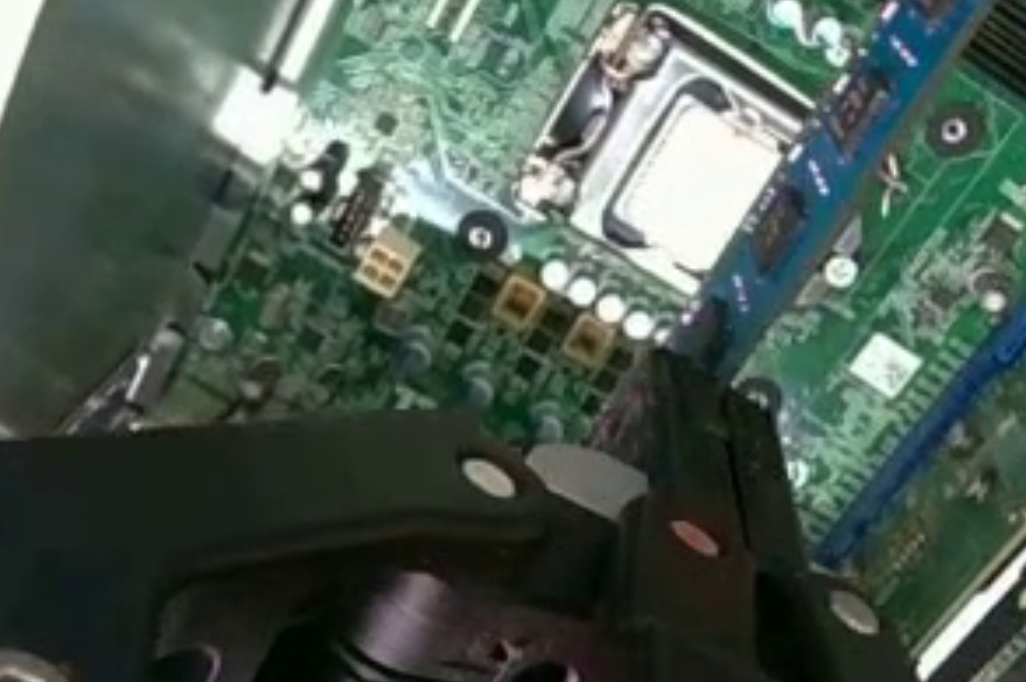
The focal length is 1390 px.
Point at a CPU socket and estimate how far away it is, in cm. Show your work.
Location: (667, 138)
Opposite edges: (604, 240), (724, 39)
Span in pixels = sqrt((724 - 604)^2 + (240 - 39)^2) = 234 px
Physical span ≈ 4.9 cm
Distance = focal length * physical span / span in pixels = 1390 * 4.9 / 234 = 29.1 cm
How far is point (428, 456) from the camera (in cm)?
11.5
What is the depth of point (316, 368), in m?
0.338
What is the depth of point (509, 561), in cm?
11.5
